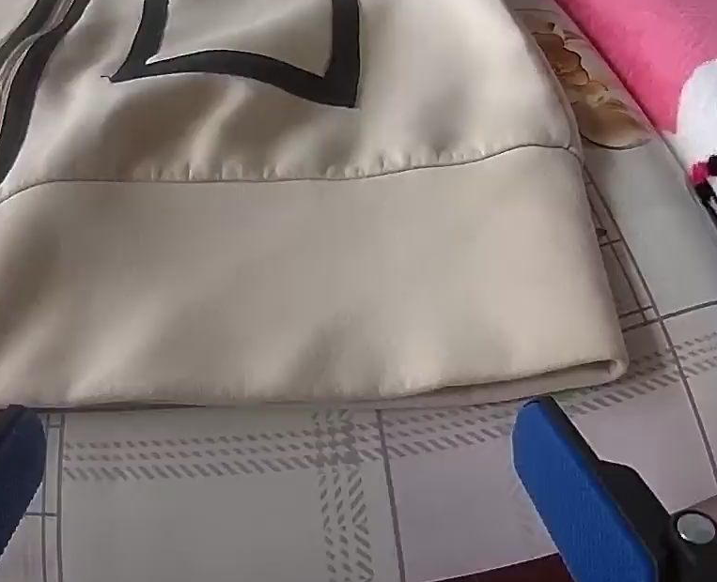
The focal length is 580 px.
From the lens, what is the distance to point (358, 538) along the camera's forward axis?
0.153 meters

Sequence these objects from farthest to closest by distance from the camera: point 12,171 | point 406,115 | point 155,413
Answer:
point 406,115
point 12,171
point 155,413

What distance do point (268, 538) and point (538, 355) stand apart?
3.64 inches

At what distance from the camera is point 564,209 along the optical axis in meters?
0.186

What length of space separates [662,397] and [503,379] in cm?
5.5

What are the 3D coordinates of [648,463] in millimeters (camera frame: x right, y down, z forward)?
(89, 53, 155)

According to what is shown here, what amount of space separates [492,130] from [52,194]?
0.167m

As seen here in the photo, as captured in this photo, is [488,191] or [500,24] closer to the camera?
[488,191]

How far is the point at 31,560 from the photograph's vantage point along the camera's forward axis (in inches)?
5.43

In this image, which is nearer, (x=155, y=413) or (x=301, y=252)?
(x=155, y=413)

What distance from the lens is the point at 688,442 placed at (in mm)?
155

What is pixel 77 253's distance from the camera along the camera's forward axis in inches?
7.14

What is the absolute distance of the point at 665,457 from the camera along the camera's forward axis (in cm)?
15.4

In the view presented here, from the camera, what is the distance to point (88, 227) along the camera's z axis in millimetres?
186

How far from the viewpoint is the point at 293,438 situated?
167 mm

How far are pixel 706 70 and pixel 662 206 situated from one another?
0.358 feet

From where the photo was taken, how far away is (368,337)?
0.177m

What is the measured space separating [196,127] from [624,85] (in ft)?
0.737

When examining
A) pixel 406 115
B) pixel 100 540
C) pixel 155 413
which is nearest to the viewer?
pixel 100 540

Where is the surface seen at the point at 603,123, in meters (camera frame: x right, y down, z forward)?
(0.109, -0.070, 0.229)

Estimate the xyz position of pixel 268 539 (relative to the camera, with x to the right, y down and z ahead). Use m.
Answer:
(-0.023, 0.070, 0.151)

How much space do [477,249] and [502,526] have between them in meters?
0.087

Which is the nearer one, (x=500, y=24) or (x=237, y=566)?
(x=237, y=566)
